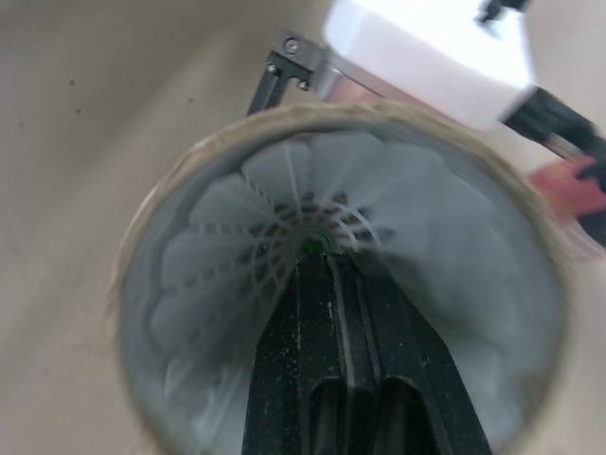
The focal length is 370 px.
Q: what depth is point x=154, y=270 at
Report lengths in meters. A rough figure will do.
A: It's 0.07 meters away.
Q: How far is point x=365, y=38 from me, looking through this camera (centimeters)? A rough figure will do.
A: Approximately 7 centimeters.
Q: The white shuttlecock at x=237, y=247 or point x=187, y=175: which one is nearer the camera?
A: The closer one is point x=187, y=175.
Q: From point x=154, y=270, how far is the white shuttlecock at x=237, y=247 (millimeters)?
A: Roughly 27 millimeters in a straight line.
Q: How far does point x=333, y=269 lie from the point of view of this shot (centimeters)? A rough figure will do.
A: Looks like 8 centimeters.
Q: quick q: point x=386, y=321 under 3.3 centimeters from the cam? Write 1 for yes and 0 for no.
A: 0
